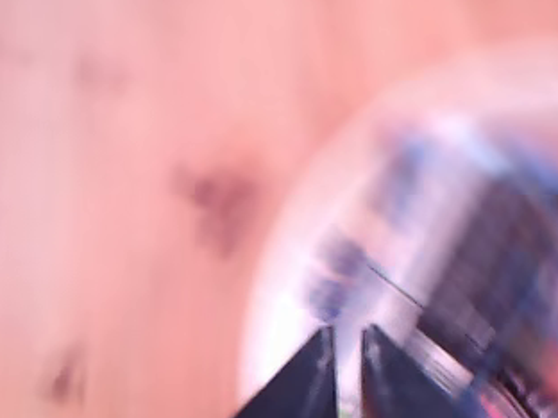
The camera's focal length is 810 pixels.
Q1. Tell me how far into the scene point x=381, y=29 sits, measured from the camera. A rough figure will do.
A1. approximately 37 centimetres

Q2. Between point x=154, y=236 and point x=247, y=156, how far is it? A rough figure will do.
A2. approximately 7 centimetres

Q3. Q: distance between point x=331, y=179 and point x=381, y=29? A rough figure will do.
A3. approximately 7 centimetres

Q4. Give me the depth of point x=281, y=202. A rough figure will do.
A4. approximately 38 centimetres

Q5. Check whether point x=422, y=297 lies at a greater depth than point x=154, y=236. (yes/no)
A5. no

Q6. Estimate how far from the lens point x=406, y=111 is. A rough figure will do.
A6. approximately 35 centimetres

Q7. How far is point x=422, y=297 from point x=281, y=202? A rough figure will do.
A7. approximately 10 centimetres

